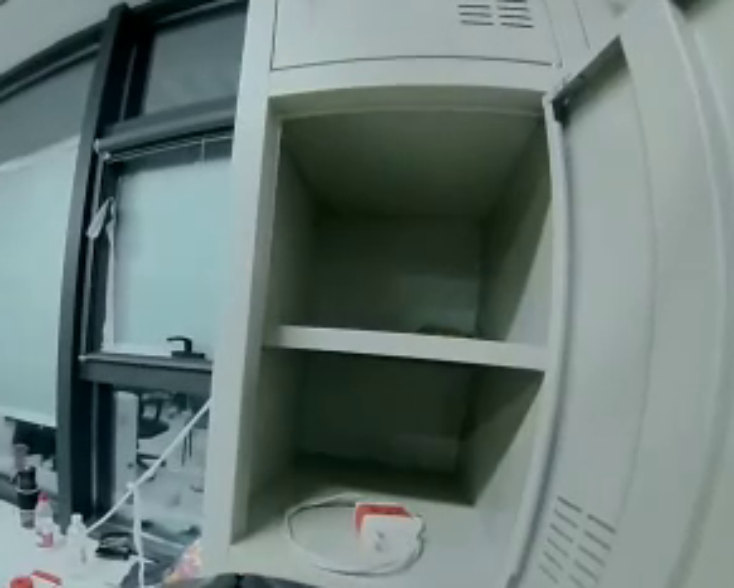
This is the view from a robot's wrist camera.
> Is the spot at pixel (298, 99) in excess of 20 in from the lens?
nope
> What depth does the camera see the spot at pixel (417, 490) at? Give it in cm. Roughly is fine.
55 cm.
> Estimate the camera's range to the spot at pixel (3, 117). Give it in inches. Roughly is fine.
The spot at pixel (3, 117) sits about 59 in away.
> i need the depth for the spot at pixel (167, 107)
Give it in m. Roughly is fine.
Roughly 1.39 m from the viewpoint.
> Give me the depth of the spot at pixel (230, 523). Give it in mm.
The camera is 286 mm from the spot at pixel (230, 523).
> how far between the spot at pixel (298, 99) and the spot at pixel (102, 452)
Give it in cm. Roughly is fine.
Best guess: 149 cm.
